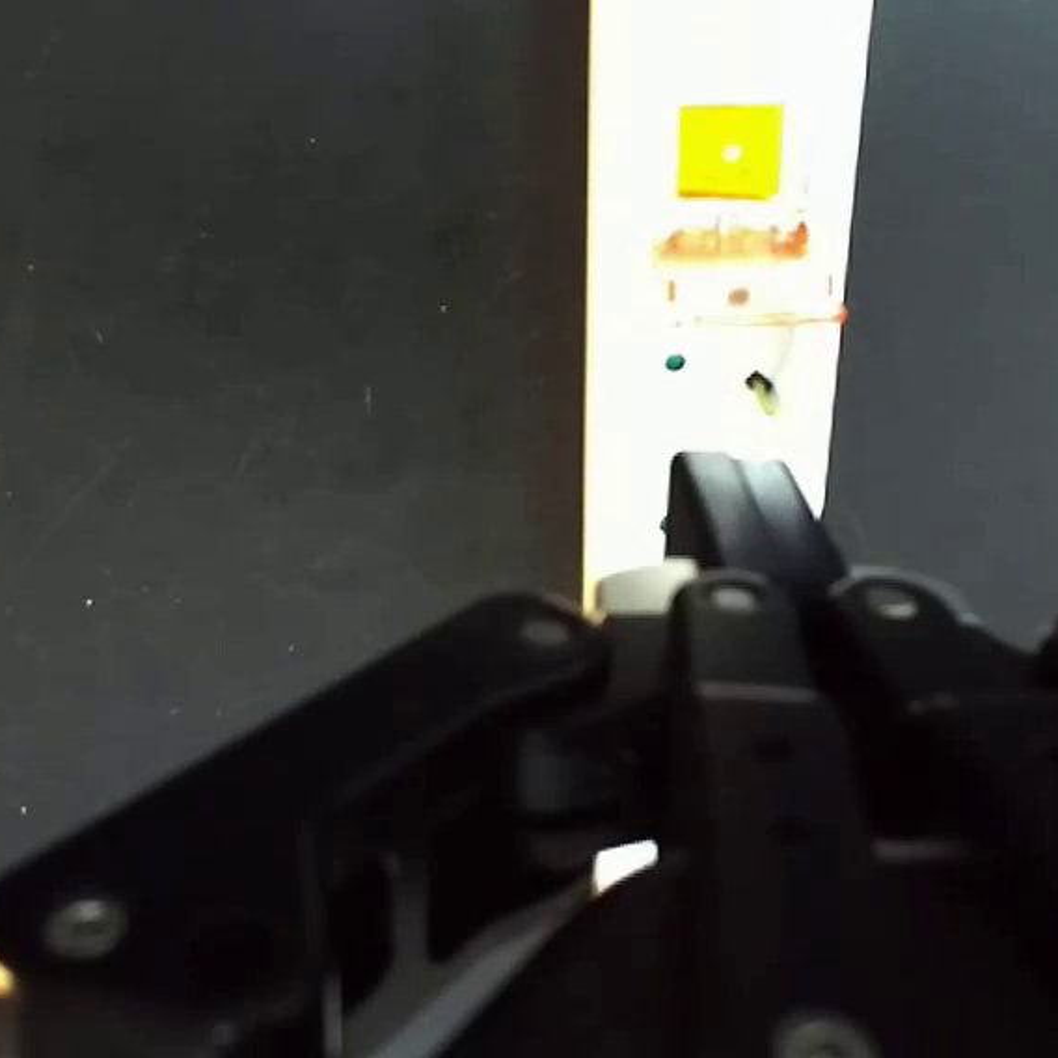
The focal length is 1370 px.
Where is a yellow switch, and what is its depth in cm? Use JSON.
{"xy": [727, 129], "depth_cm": 27.5}
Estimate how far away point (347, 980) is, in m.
0.10
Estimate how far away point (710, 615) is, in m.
0.12
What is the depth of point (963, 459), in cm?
34.9
